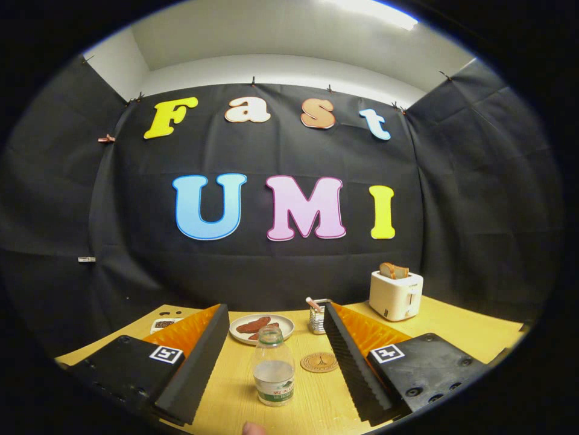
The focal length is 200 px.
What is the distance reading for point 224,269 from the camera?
0.693m

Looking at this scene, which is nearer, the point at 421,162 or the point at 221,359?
the point at 221,359

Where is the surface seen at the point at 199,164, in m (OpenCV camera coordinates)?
(-0.381, -0.267, 0.759)

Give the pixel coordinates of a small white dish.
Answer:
(164, 324)

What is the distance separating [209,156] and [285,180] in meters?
0.354

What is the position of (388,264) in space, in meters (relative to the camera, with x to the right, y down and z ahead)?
(0.332, 0.176, 0.582)

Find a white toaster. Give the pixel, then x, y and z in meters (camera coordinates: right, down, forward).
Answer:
(395, 294), at (0.317, 0.256, 0.483)

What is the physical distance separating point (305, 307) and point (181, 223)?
0.629m

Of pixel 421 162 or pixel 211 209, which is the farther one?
pixel 421 162

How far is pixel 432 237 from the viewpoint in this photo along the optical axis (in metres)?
0.926

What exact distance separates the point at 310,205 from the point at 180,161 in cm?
60.9

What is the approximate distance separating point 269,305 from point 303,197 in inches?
20.15

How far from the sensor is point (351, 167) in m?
0.896

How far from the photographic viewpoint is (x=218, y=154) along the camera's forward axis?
0.780 metres

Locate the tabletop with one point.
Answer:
(462, 338)

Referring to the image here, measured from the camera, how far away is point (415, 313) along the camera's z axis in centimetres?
45.2

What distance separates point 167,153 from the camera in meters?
0.743

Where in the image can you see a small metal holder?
[318, 316]

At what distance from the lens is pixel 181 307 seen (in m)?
0.645

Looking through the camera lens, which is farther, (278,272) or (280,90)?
(280,90)

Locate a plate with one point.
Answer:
[238, 332]

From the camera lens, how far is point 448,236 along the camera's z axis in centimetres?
83.3
